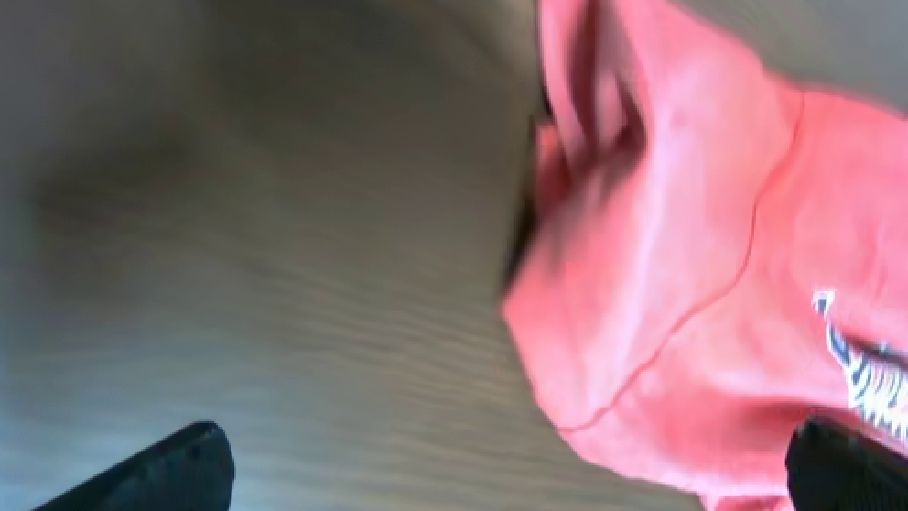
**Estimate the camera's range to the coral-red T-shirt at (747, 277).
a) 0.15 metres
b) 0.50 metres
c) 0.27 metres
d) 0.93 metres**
c

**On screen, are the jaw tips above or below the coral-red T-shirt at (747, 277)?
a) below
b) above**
a

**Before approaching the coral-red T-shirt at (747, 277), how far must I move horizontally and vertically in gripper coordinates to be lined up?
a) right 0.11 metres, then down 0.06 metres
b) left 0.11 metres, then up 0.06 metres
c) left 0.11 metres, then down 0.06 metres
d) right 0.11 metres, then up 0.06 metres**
a

